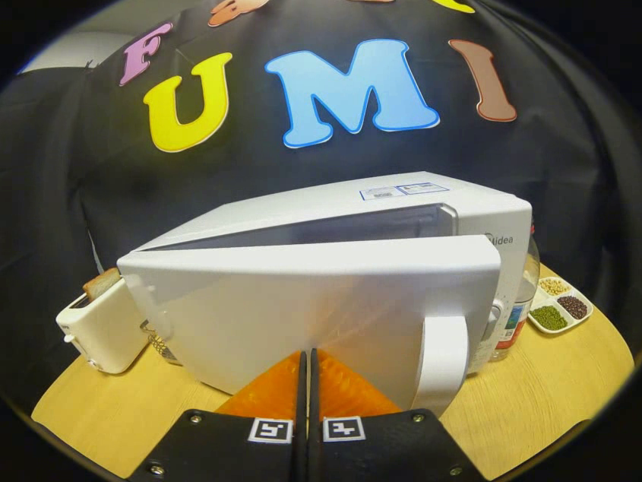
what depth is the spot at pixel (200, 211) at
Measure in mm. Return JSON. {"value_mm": 586}
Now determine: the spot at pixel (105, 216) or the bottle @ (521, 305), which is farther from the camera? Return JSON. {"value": "spot at pixel (105, 216)"}
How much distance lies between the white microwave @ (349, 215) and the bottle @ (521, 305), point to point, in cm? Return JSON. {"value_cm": 21.8}
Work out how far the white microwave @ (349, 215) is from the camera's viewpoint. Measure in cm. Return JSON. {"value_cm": 17.8}
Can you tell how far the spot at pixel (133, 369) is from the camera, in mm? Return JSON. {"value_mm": 315}
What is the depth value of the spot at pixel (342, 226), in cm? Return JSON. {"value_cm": 18.2}
